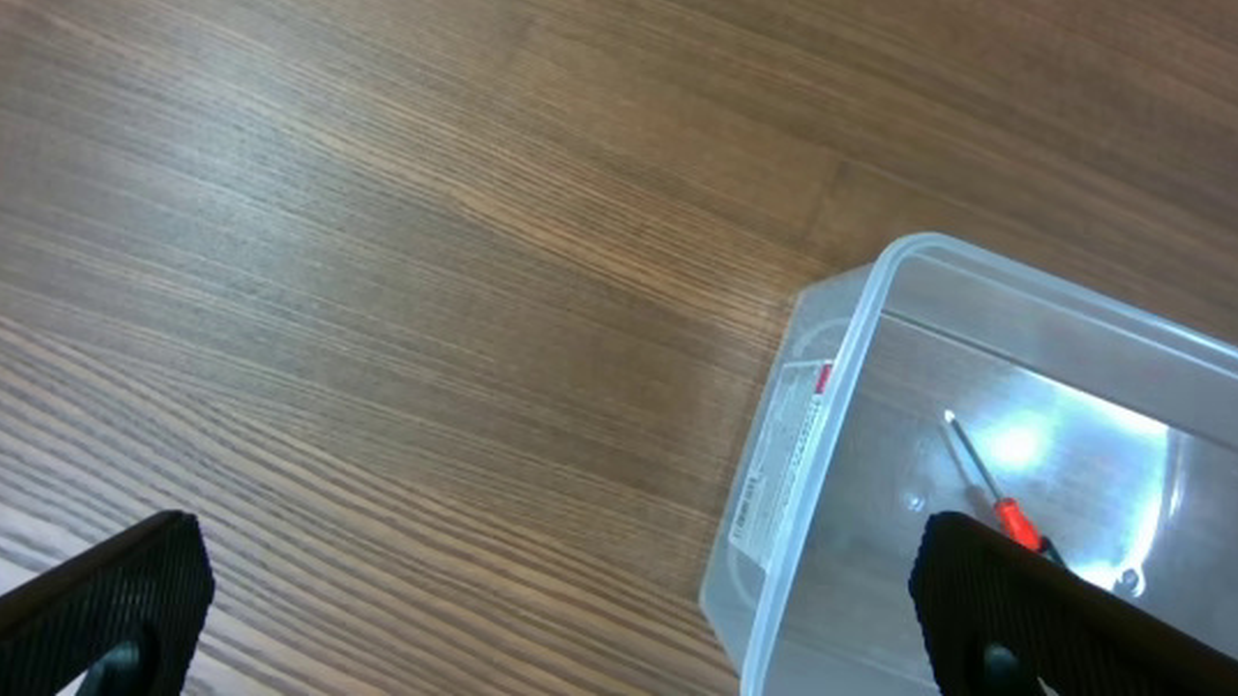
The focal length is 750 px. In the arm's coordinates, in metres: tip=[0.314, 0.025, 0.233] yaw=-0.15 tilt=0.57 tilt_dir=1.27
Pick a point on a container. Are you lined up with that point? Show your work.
Container: at (1133, 420)
Spot straight below the gripper: (514, 414)
Offset right in the picture ≈ 0.310 m
Offset up in the picture ≈ -0.004 m
Picture right, in the arm's axes = (cos(yaw), sin(yaw)) = (cos(-0.15), sin(-0.15)) = (0.989, -0.149)
Picture up, in the arm's axes = (-sin(yaw), cos(yaw)) = (0.149, 0.989)
Move = offset right × picture right + offset up × picture up = 0.310 × (0.989, -0.149) + (-0.004) × (0.149, 0.989) = (0.306, -0.050) m
Target = tip + move = (0.314, 0.025) + (0.306, -0.050) = (0.620, -0.025) m
Distance to move = √(0.306² + (-0.050)²) = 0.310 m
Lined up (within 0.02 m)? 0.310 ≥ 0.02, so no
